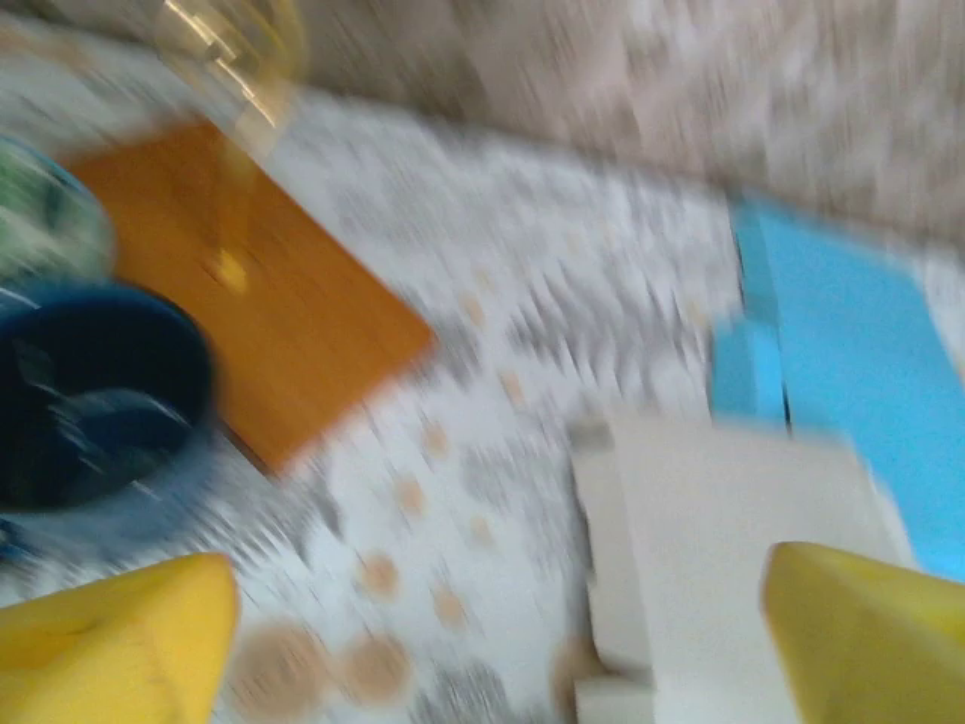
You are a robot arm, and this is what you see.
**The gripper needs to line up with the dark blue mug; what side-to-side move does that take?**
left: 171 mm

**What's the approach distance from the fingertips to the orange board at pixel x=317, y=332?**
218 mm

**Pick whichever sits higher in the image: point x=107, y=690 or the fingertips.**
the fingertips

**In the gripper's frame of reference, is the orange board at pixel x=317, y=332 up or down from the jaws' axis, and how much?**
down: 50 mm

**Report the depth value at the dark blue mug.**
259 mm

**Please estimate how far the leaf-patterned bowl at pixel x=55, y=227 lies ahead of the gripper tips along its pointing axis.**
204 mm

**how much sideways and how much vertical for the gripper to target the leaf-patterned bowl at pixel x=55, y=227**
left: 207 mm; up: 10 mm

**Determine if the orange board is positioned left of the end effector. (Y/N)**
Y

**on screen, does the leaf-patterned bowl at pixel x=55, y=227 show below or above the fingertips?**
above

